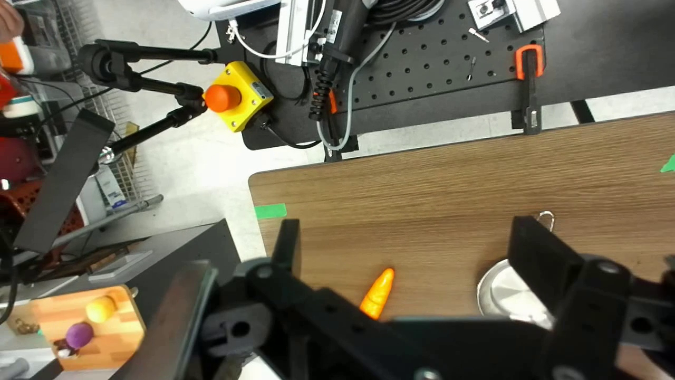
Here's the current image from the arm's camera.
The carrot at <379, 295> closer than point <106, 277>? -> yes
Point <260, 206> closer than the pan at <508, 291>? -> no
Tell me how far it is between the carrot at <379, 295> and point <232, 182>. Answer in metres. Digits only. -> 1.044
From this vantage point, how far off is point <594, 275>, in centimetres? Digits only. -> 11.1
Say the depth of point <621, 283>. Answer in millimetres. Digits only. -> 107
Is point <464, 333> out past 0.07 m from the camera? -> yes
